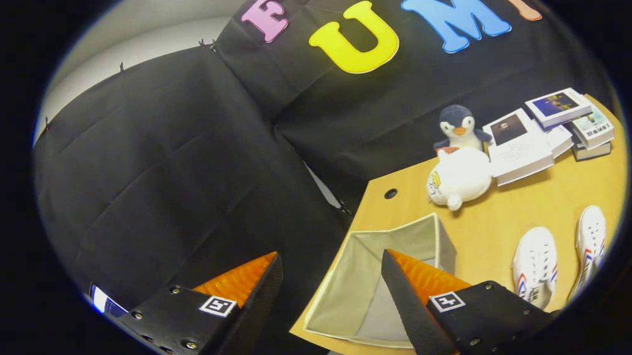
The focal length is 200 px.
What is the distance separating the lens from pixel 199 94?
81.6 cm

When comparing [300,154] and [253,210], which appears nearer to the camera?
[253,210]

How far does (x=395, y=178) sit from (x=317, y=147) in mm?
444

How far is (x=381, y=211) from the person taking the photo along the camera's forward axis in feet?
2.290

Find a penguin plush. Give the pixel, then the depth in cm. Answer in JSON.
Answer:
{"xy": [460, 127], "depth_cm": 43.4}

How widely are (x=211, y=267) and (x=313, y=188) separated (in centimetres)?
66.6

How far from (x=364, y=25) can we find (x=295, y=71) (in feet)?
1.322

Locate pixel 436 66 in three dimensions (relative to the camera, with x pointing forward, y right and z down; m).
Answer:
(0.541, 0.432, -0.468)

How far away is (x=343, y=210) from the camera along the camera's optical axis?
117.9cm

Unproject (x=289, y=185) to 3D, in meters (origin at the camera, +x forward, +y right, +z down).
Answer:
(0.987, -0.129, 0.045)

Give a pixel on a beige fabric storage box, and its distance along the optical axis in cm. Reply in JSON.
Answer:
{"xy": [362, 279], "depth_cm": 37.8}

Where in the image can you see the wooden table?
(505,211)

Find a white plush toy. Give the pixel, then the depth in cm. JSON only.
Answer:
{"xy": [460, 178], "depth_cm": 39.9}

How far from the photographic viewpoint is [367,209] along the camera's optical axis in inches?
30.91

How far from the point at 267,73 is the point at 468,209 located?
42.03 inches

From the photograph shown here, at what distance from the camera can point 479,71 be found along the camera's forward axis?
1.483ft

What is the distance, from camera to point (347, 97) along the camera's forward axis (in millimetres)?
808

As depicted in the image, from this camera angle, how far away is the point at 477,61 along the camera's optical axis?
16.84 inches

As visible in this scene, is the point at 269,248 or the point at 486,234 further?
the point at 269,248

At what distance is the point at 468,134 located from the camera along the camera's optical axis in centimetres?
44.0

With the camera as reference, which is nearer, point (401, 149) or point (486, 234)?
point (486, 234)
